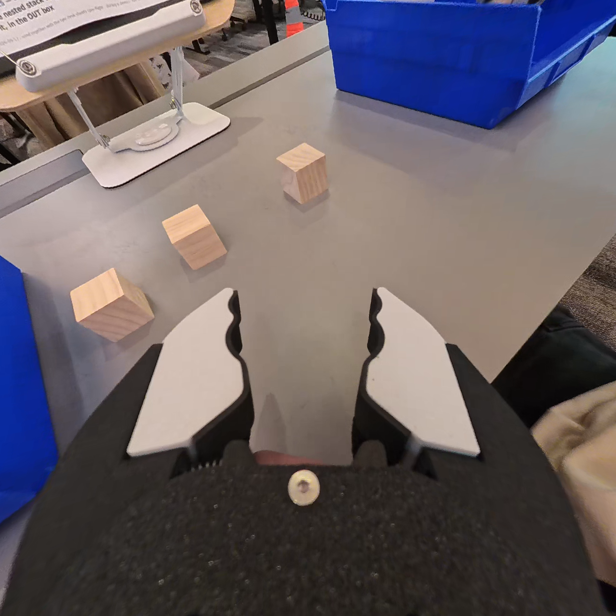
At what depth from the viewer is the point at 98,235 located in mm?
318

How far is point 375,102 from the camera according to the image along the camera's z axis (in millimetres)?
390

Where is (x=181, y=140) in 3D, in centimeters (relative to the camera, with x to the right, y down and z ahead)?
(-20.4, -26.9, 41.6)

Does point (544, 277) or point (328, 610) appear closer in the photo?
point (328, 610)

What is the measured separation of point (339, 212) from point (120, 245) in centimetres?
25.5

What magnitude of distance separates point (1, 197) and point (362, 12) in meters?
0.596

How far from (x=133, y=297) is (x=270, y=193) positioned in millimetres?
188

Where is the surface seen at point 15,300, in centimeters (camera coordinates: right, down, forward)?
(-28.6, -0.7, 25.2)

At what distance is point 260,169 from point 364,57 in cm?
21.7

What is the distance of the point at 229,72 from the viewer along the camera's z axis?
563 mm

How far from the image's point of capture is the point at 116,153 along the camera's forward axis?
1.397 feet

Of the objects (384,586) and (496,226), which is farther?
(496,226)

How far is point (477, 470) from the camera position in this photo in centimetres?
5.5

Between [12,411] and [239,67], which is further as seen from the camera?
[239,67]

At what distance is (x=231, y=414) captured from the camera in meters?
0.067

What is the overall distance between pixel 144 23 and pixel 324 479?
17.75 inches

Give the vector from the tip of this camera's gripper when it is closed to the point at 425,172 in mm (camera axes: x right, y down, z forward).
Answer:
(132, -141, 143)

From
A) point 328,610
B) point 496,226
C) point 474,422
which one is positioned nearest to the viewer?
point 328,610

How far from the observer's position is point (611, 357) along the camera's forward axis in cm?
30.2

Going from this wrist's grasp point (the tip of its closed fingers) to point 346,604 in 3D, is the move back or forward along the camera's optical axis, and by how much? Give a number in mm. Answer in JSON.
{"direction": "back", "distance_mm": 107}

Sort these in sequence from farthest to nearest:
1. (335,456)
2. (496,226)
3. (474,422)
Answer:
(496,226) → (335,456) → (474,422)

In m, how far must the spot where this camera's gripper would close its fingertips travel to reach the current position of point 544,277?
0.192

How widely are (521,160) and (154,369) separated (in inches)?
14.84

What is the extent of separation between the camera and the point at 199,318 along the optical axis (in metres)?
0.101

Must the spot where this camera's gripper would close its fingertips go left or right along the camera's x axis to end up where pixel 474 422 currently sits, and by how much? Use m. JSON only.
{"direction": "right", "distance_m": 0.043}

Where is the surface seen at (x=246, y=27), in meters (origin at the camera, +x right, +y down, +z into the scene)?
(-0.859, -3.918, 3.614)

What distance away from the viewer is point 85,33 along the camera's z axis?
0.268 meters
